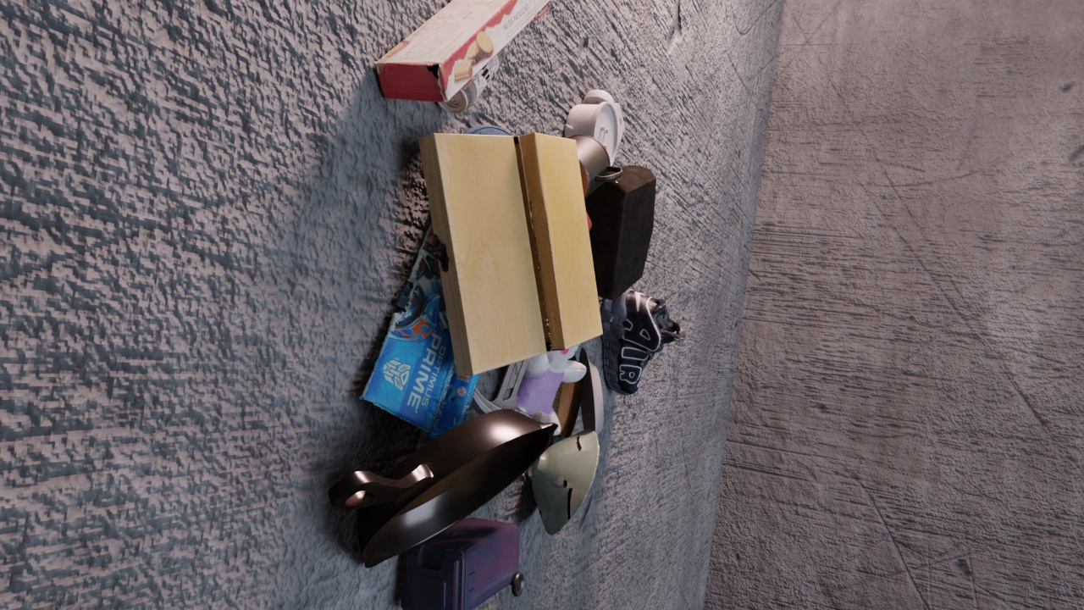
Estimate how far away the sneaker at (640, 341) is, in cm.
145.9
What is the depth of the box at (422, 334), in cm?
85.9
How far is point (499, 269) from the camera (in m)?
0.843
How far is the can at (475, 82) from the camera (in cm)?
86.1
